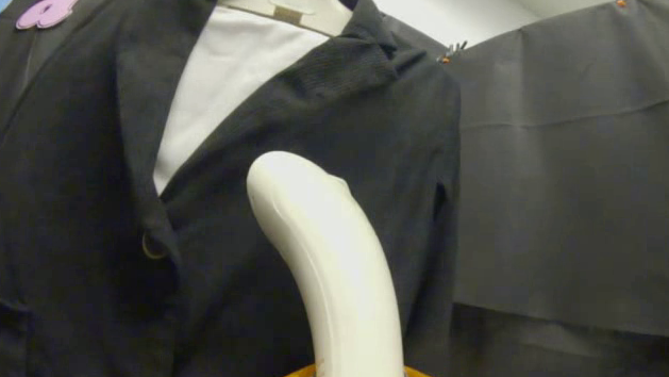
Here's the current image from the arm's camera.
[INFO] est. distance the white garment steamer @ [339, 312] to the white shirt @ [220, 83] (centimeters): 21.3
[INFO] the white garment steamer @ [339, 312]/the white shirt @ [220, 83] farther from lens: white shirt
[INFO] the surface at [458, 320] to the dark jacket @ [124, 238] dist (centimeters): 52.9
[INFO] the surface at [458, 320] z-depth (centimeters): 51.8
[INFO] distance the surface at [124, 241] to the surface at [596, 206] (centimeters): 52.7
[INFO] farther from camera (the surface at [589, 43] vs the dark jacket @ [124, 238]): surface at [589, 43]
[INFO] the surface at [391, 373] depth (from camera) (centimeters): 9.5
